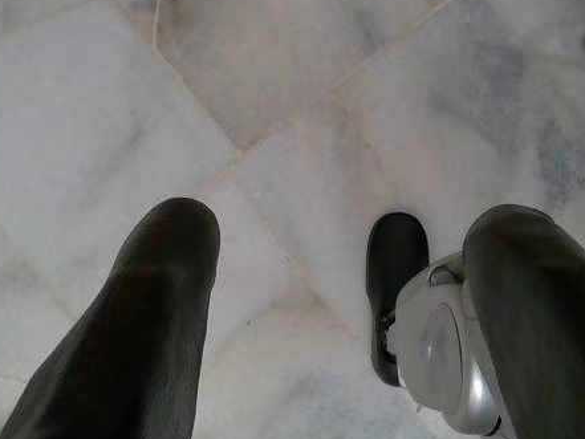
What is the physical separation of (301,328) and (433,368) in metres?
0.360

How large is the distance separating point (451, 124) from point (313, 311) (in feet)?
0.890

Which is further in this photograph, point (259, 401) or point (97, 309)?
point (259, 401)

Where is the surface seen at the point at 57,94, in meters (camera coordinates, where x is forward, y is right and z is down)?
(0.662, -0.287, -0.153)

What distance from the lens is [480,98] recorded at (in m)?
0.620

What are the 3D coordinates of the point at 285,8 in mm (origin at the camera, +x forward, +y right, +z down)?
(637, -8, -250)

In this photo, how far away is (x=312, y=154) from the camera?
0.636 metres

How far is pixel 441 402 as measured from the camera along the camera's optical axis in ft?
0.903

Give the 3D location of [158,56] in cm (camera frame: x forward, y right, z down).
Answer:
(65.0, -16.1, -19.6)

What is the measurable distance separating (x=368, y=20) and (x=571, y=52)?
0.776ft

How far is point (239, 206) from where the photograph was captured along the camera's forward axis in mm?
643

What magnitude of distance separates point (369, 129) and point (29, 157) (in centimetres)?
41.5

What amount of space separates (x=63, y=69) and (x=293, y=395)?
48.3 centimetres

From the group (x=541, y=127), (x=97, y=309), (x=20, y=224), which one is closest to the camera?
(x=97, y=309)

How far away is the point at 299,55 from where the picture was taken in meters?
0.636

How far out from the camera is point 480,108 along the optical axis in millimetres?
620

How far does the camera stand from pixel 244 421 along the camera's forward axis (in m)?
0.645

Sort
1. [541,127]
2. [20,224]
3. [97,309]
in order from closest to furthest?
[97,309]
[541,127]
[20,224]

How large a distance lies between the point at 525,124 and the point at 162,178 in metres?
0.431

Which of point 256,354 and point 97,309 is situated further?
point 256,354

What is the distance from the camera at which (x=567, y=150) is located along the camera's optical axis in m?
0.612

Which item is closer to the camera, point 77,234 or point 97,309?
point 97,309

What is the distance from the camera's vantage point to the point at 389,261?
0.602m
